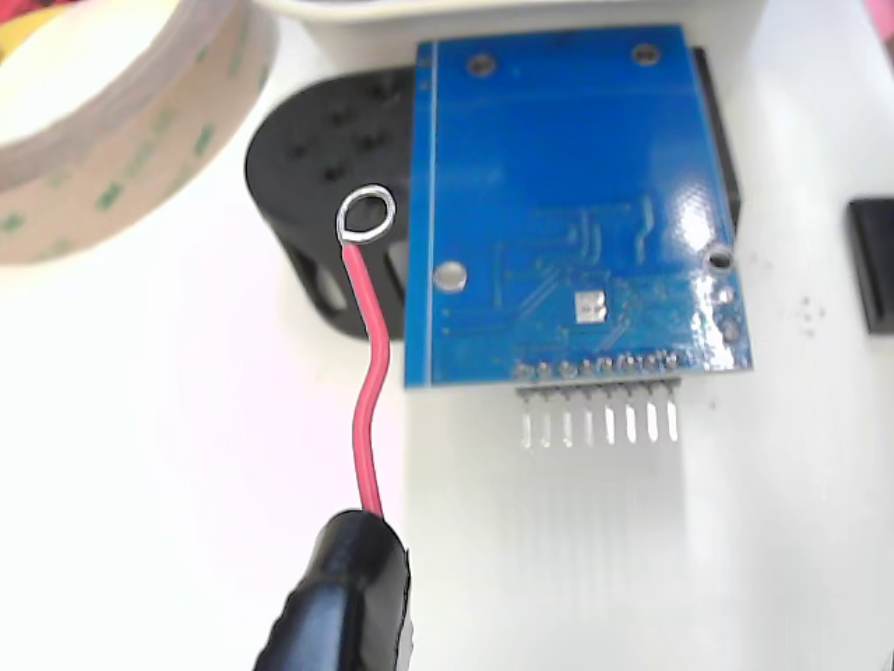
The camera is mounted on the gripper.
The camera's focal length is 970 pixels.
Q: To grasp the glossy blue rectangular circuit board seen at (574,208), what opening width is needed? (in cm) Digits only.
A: 8.7
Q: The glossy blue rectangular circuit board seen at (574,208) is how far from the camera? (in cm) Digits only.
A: 25.8
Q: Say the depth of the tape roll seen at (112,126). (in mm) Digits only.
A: 344
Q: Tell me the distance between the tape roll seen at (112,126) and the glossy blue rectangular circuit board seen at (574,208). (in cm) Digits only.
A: 19.5
